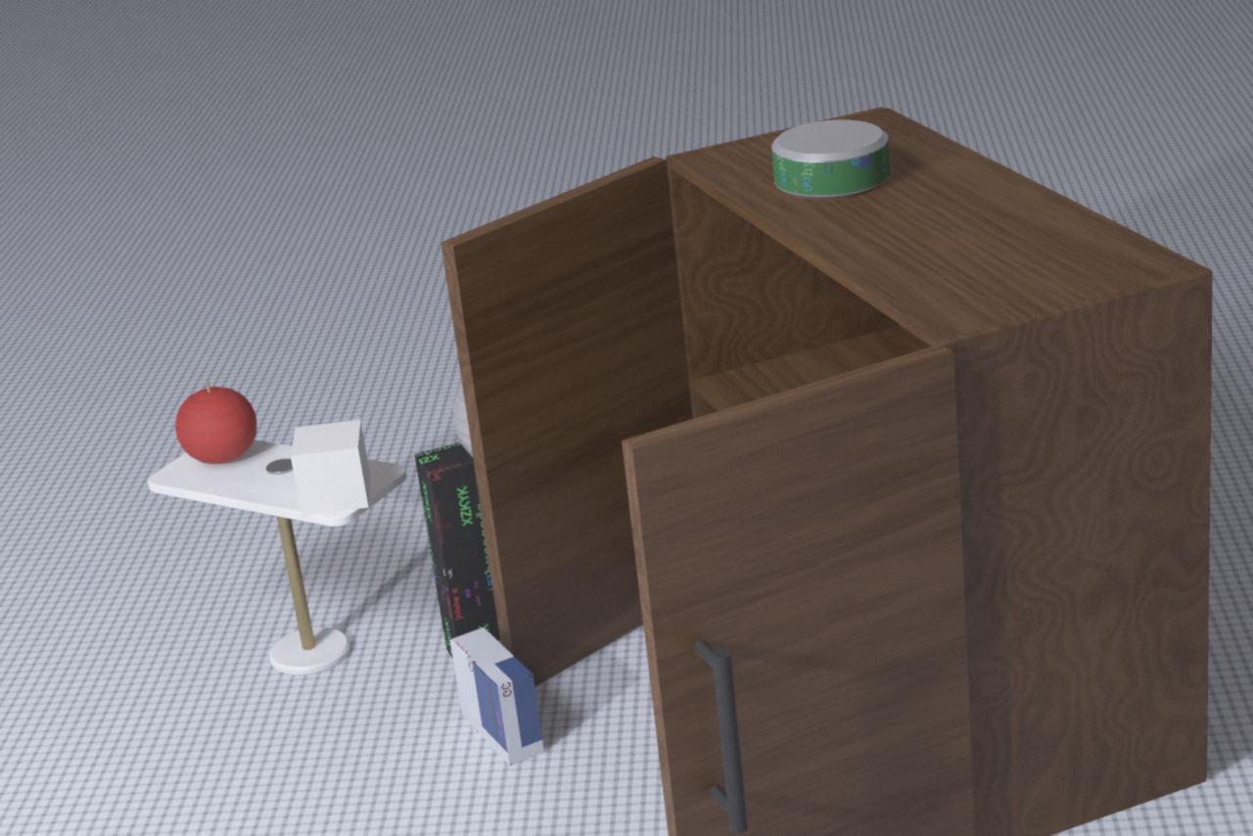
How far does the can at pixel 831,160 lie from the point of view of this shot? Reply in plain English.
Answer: Estimated at 1.55m.
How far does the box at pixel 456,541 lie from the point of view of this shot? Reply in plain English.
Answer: Estimated at 1.72m.
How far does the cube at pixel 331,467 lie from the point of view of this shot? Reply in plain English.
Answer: Estimated at 1.66m.
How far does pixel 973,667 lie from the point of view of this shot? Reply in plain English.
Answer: Estimated at 1.41m.
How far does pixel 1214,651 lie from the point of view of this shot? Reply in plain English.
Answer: Estimated at 1.68m.
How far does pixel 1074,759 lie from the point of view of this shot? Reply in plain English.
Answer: Estimated at 1.48m.
